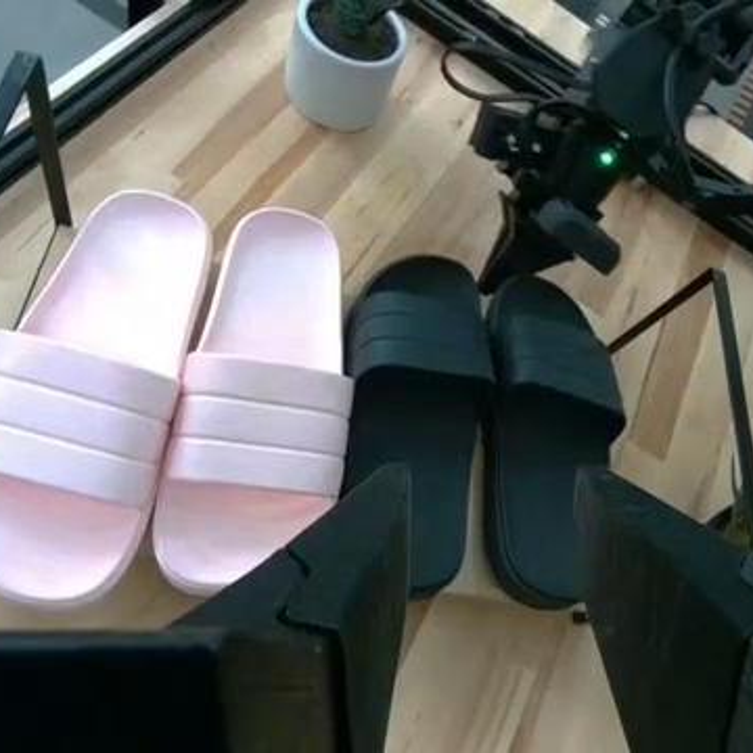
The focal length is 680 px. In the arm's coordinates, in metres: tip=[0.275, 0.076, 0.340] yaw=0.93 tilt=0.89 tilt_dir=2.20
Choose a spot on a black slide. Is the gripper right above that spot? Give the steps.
Black slide: pixel (557, 415)
Going straight down, the gripper lands at: (263, 673)
Error right in the picture ≈ 0.167 m
Error up in the picture ≈ 0.162 m
Picture right, in the arm's axes = (cos(yaw), sin(yaw)) = (cos(0.93), sin(0.93)) = (0.598, 0.802)
Picture up, in the arm's axes = (-sin(yaw), cos(yaw)) = (-0.802, 0.598)
Move = error right · picture right + error up · picture up = 0.167 · (0.598, 0.802) + 0.162 · (-0.802, 0.598) = (-0.030, 0.231) m
Target = tip + move = (0.275, 0.076) + (-0.030, 0.231) = (0.245, 0.307) m
Distance to move = √((-0.030)² + 0.231²) = 0.233 m
Lined up (within 0.02 m)? 0.233 ≥ 0.02, so no
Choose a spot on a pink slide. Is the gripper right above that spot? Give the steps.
Pink slide: pixel (55, 450)
Going straight down, the gripper lands at: (263, 673)
Error right in the picture ≈ -0.122 m
Error up in the picture ≈ 0.090 m
Picture right, in the arm's axes = (cos(yaw), sin(yaw)) = (cos(0.93), sin(0.93)) = (0.598, 0.802)
Picture up, in the arm's axes = (-sin(yaw), cos(yaw)) = (-0.802, 0.598)
Move = error right · picture right + error up · picture up = -0.122 · (0.598, 0.802) + 0.090 · (-0.802, 0.598) = (-0.145, -0.044) m
Target = tip + move = (0.275, 0.076) + (-0.145, -0.044) = (0.130, 0.032) m
Distance to move = √((-0.145)² + (-0.044)²) = 0.152 m
Lined up (within 0.02 m)? 0.152 ≥ 0.02, so no
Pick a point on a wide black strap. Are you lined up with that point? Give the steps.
Wide black strap: pixel (419, 333)
Going straight down, the gripper lands at: (263, 673)
Error right in the picture ≈ 0.062 m
Error up in the picture ≈ 0.193 m
Picture right, in the arm's axes = (cos(yaw), sin(yaw)) = (cos(0.93), sin(0.93)) = (0.598, 0.802)
Picture up, in the arm's axes = (-sin(yaw), cos(yaw)) = (-0.802, 0.598)
Move = error right · picture right + error up · picture up = 0.062 · (0.598, 0.802) + 0.193 · (-0.802, 0.598) = (-0.118, 0.165) m
Target = tip + move = (0.275, 0.076) + (-0.118, 0.165) = (0.157, 0.241) m
Distance to move = √((-0.118)² + 0.165²) = 0.203 m
Lined up (within 0.02 m)? 0.203 ≥ 0.02, so no
